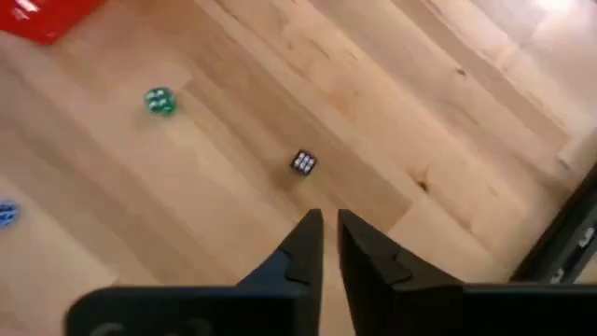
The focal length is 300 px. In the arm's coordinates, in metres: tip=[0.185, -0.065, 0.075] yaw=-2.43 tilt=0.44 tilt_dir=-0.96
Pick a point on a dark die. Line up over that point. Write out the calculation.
Dark die: at (303, 162)
Spot straight below the gripper: (313, 206)
Error right in the image ≈ -0.008 m
Error up in the image ≈ 0.028 m
Image right, in the arm's axes = (cos(yaw), sin(yaw)) = (cos(-2.43), sin(-2.43)) = (-0.757, -0.653)
Image up, in the arm's axes = (-sin(yaw), cos(yaw)) = (0.653, -0.757)
Move = error right × image right + error up × image up = -0.008 × (-0.757, -0.653) + 0.028 × (0.653, -0.757) = (0.024, -0.016) m
Target = tip + move = (0.185, -0.065) + (0.024, -0.016) = (0.209, -0.081) m
Length of the move = √(0.024² + (-0.016)²) = 0.029 m
Lined up before moving (within 0.02 m)? 0.029 ≥ 0.02, so no
